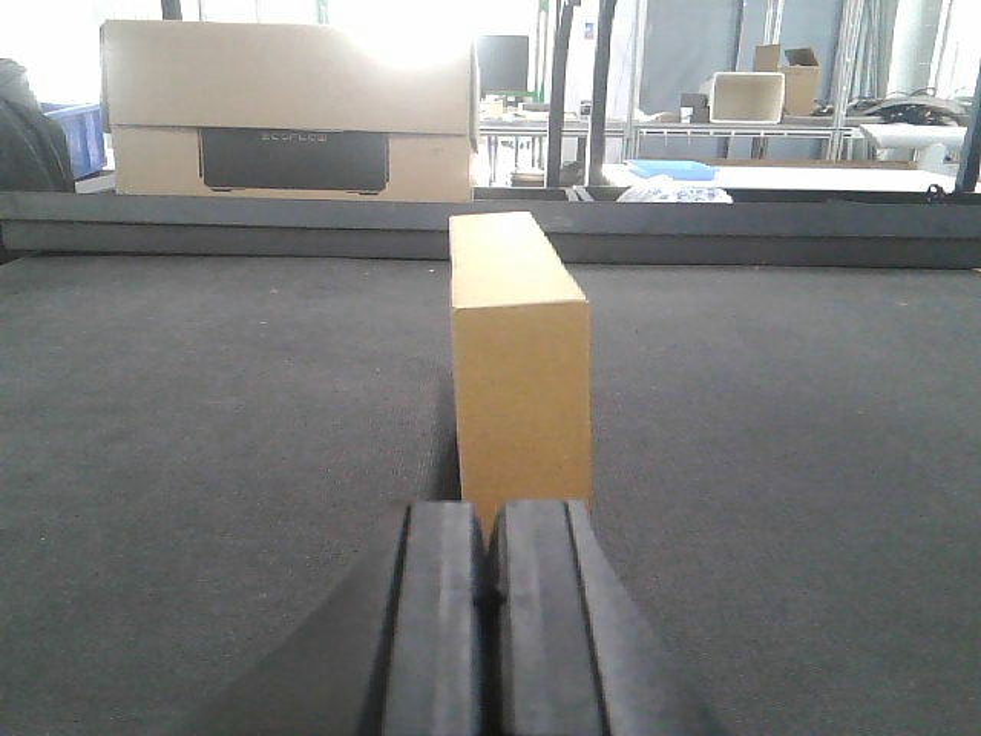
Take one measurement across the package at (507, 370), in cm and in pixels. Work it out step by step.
Physical size ~ 5.5 cm
Edge pixels: (455, 374), (591, 366)
Size in the image = sqrt((591 - 455)**2 + (374 - 366)**2) = 136 px
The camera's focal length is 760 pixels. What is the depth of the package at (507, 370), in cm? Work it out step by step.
Distance from the camera = focal length * physical size / size in the image = 760 * 5.5 / 136 = 30.7 cm
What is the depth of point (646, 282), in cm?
93.0
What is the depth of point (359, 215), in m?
1.01
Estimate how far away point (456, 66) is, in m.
0.99
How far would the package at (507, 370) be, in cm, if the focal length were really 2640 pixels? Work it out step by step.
Distance from the camera = focal length * physical size / size in the image = 2640 * 5.5 / 136 = 106.8 cm
